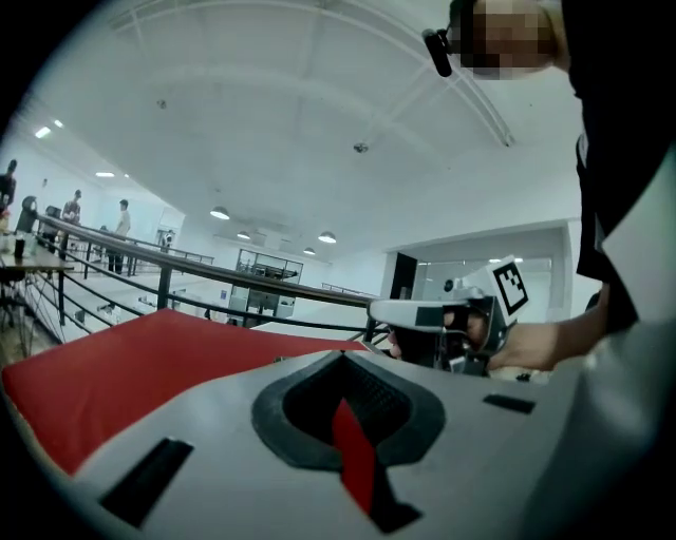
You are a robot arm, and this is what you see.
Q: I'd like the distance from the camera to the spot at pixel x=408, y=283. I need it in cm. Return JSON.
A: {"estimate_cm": 475.0}
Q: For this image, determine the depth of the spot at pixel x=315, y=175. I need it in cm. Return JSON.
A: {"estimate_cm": 365.8}
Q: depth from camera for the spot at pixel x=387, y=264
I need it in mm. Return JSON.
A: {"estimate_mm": 4311}
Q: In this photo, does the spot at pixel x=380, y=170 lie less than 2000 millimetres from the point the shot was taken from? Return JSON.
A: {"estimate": false}
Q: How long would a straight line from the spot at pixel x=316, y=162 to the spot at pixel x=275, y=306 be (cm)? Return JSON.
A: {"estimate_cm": 701.8}
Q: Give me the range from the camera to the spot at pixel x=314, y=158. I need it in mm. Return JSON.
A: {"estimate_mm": 3119}
